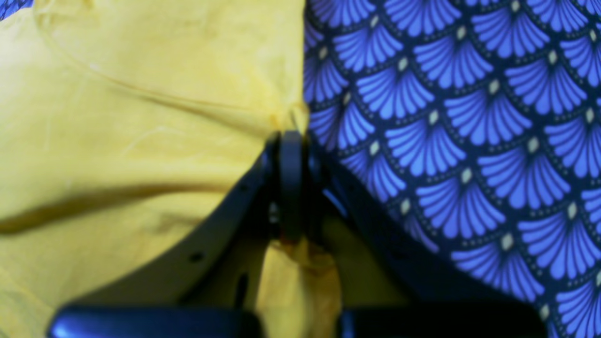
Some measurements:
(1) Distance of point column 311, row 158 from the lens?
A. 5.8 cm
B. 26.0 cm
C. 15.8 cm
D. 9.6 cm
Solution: D.
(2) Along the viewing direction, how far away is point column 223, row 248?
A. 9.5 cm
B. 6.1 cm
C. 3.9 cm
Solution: B.
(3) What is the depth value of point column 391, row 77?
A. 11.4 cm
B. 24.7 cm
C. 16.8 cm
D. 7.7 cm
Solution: A.
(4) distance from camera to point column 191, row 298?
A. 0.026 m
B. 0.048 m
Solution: B.
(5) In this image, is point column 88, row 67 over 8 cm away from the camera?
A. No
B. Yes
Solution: B.
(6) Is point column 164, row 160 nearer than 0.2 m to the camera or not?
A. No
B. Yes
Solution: B.
